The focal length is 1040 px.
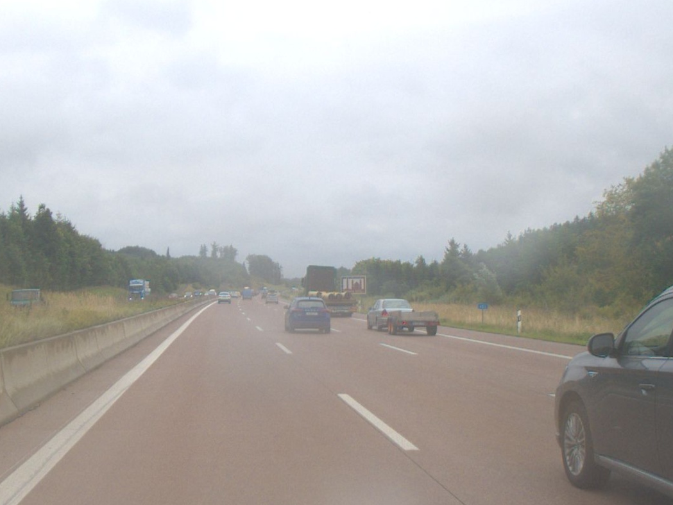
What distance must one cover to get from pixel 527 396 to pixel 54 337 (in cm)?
807

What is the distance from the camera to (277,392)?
1684cm

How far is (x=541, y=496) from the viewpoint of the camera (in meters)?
8.29

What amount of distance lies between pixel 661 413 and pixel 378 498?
2.20m

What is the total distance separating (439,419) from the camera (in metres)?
13.4

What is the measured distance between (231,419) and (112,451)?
318 cm

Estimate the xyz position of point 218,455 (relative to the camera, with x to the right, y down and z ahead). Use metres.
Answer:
(-1.15, 1.89, 9.97)

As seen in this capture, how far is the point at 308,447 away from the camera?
35.5 ft

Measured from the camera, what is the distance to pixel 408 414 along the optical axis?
13881mm

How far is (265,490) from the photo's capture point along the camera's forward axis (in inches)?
323

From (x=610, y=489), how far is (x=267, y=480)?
2845mm

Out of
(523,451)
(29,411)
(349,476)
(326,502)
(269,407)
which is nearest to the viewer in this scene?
(326,502)

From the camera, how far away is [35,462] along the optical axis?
31.0ft

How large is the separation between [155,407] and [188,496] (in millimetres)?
6467

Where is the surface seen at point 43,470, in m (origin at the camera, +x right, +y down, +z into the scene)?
(-2.61, 1.85, 9.01)

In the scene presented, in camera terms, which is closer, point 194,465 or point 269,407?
point 194,465

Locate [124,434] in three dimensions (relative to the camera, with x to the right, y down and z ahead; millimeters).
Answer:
(-2383, 1951, 11471)

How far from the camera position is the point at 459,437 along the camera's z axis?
11759 mm

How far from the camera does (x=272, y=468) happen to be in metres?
9.36

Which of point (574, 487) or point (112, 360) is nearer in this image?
point (574, 487)

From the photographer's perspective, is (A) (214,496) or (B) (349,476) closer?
(A) (214,496)

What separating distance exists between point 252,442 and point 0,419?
3.01m

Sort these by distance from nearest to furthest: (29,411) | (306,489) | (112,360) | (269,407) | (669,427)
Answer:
1. (669,427)
2. (306,489)
3. (29,411)
4. (269,407)
5. (112,360)
